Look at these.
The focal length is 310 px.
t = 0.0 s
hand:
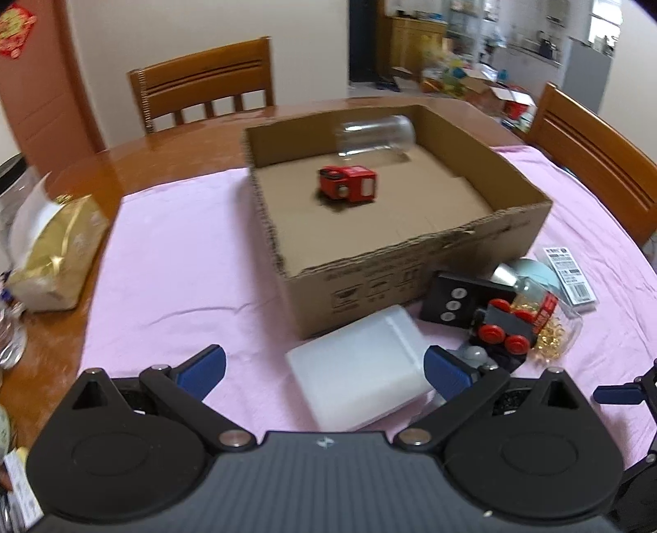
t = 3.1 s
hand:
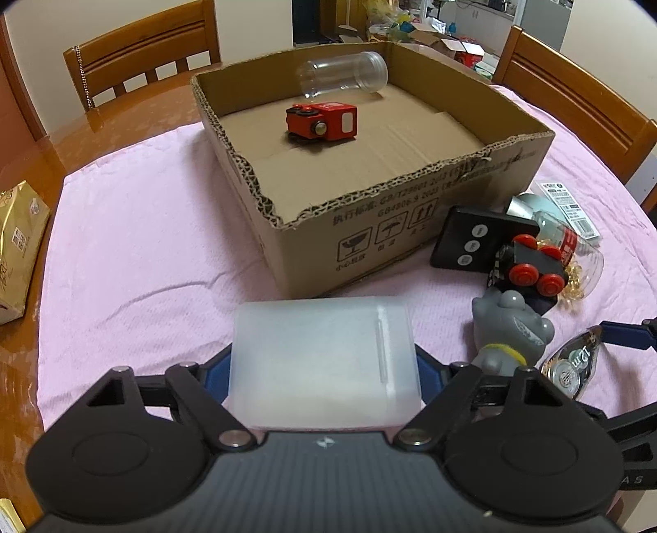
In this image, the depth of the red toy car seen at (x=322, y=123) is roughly 22.5 centimetres.
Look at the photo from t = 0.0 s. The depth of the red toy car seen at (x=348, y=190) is 29.0 centimetres.
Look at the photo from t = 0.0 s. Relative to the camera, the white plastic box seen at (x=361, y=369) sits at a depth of 17.2 centimetres.
